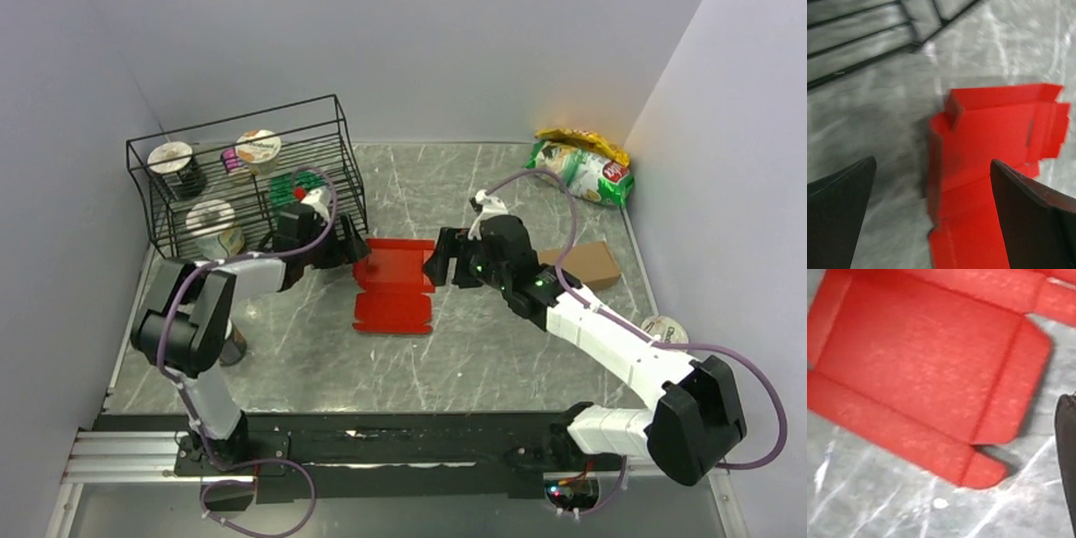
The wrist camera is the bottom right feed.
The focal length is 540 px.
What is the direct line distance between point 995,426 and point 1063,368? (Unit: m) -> Roughly 0.050 m.
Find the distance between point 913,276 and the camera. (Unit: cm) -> Roughly 32.9 cm.
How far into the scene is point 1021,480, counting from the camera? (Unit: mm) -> Roughly 310 mm.
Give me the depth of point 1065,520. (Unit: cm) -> Roughly 30.1 cm.
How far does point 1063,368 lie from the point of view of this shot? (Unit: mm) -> Roughly 297 mm.
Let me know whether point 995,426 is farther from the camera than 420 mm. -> No.
